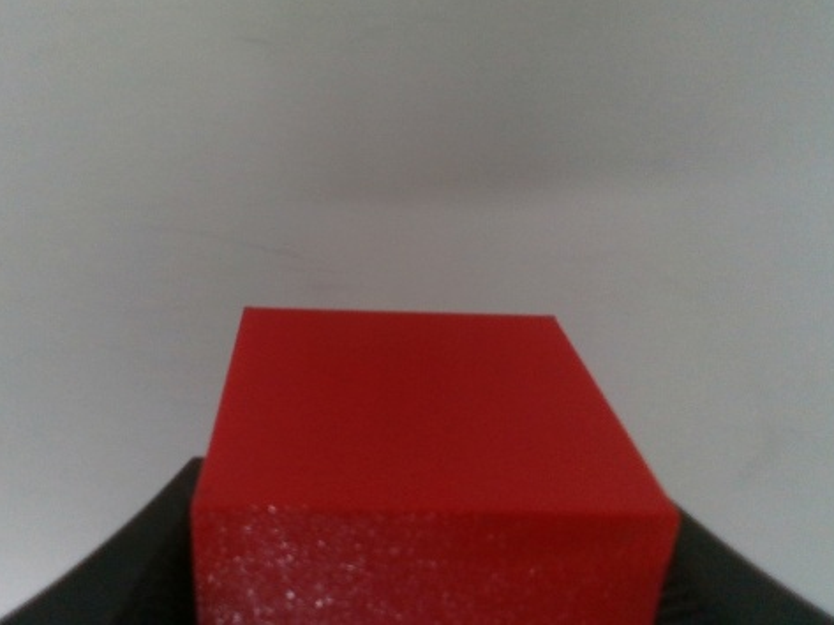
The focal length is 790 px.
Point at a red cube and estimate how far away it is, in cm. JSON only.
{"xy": [427, 491], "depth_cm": 8.2}
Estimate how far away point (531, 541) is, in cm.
8.2
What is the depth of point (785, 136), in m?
0.171
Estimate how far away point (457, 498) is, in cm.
8.1
